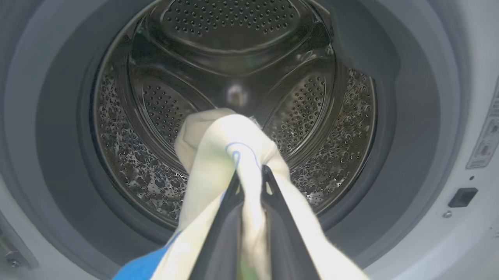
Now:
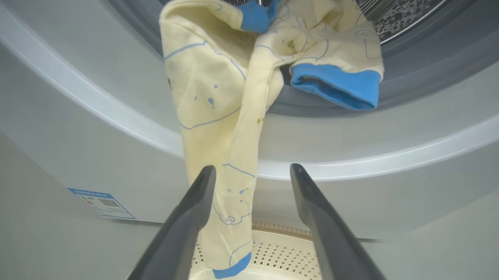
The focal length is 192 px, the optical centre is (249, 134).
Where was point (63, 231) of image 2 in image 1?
out of view
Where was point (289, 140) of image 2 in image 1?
out of view
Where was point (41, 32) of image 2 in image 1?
out of view
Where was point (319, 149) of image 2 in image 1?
out of view
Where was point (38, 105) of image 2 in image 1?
out of view
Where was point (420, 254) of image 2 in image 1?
out of view
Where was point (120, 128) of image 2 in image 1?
out of view
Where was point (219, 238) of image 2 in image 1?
out of view
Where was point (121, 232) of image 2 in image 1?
out of view
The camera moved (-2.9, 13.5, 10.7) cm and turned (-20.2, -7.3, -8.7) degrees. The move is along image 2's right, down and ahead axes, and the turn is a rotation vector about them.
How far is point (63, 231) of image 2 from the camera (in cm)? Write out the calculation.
Match in image 1: out of view, so can't triangulate
Depth by eye ≈ 34.7 cm
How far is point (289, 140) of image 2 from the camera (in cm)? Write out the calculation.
Match in image 1: out of view, so can't triangulate
Depth by eye ≈ 18.1 cm
